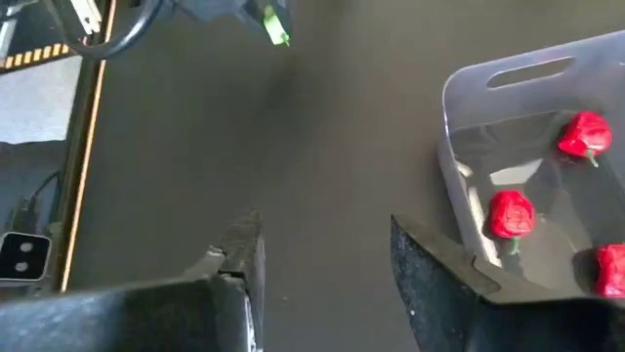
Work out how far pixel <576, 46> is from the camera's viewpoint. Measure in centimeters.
Approximately 20.7 cm
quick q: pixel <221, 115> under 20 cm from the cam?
No
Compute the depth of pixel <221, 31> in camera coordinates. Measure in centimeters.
Approximately 39.6 cm
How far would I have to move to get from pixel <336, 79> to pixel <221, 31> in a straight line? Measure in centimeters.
Approximately 17.2 cm
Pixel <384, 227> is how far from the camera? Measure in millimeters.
Approximately 274 mm
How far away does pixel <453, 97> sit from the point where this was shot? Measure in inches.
Approximately 9.4 in
